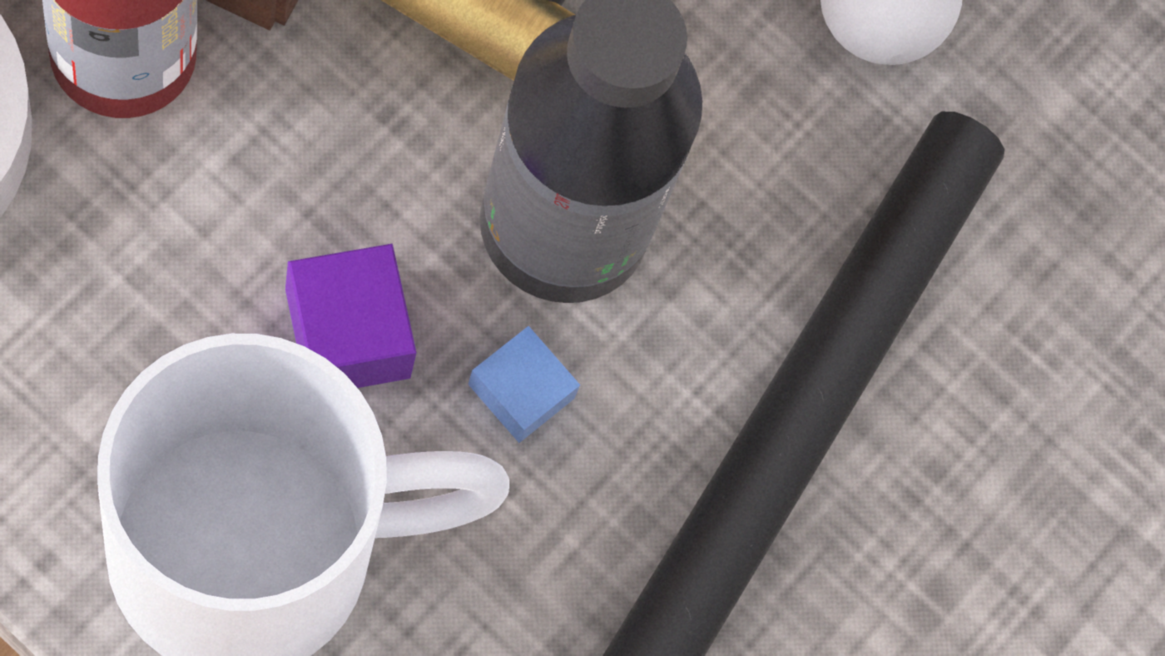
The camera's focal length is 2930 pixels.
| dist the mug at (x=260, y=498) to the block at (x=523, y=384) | 3 inches |
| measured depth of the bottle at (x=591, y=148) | 31 inches |
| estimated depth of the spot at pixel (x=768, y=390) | 34 inches |
